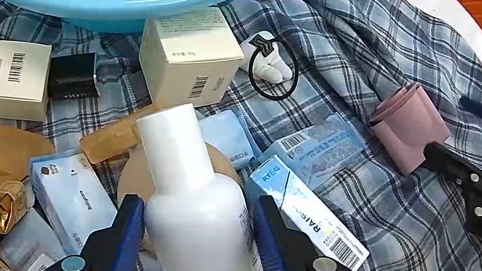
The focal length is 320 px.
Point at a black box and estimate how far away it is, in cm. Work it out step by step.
Position in the image: (73, 76)
Opposite edges: (71, 54), (73, 98)
Span in the image = √((73 - 71)² + (98 - 54)²) = 44 px
Actual span ≈ 3.6 cm
Depth = focal length × actual span / span in the image = 320 × 3.6 / 44 = 26.2 cm
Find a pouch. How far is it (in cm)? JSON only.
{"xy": [411, 128], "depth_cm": 23.1}
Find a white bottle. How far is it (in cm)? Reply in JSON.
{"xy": [199, 212], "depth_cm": 10.3}
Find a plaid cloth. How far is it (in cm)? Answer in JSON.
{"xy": [356, 29], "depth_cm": 29.0}
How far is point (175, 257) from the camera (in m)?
0.108
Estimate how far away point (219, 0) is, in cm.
20.4
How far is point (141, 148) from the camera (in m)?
0.204
